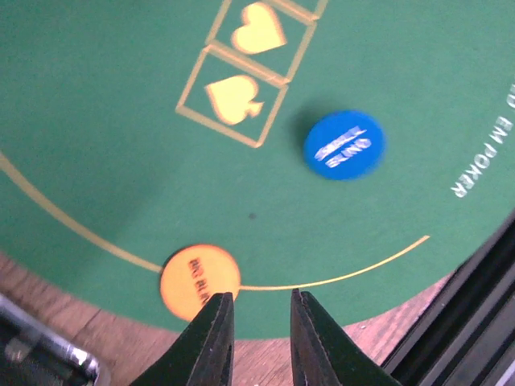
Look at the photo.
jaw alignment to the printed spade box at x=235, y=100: left: 1.7 cm and up: 4.3 cm
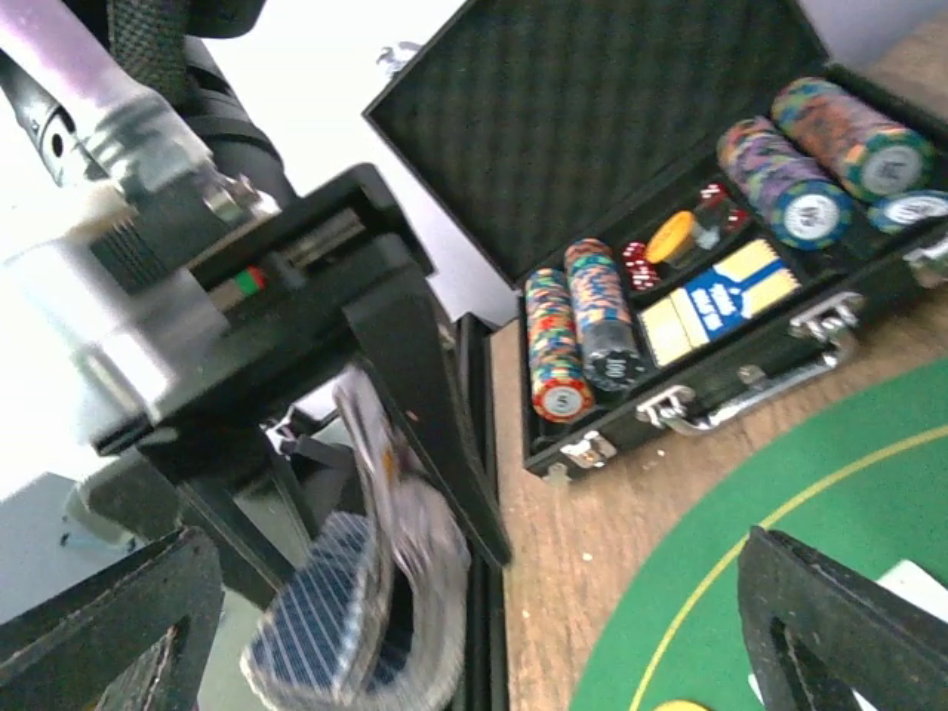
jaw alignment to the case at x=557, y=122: right: 6.3 cm and up: 4.5 cm
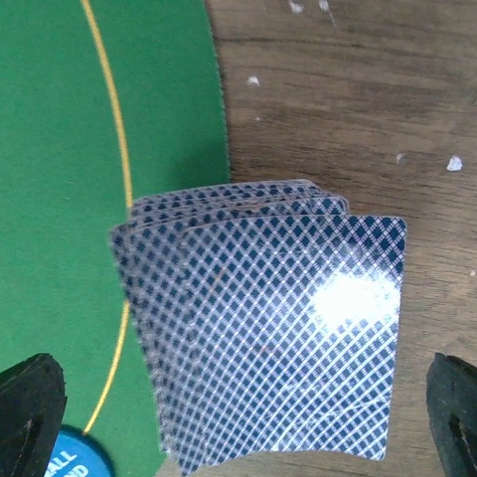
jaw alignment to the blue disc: left: 7.5 cm and down: 8.9 cm
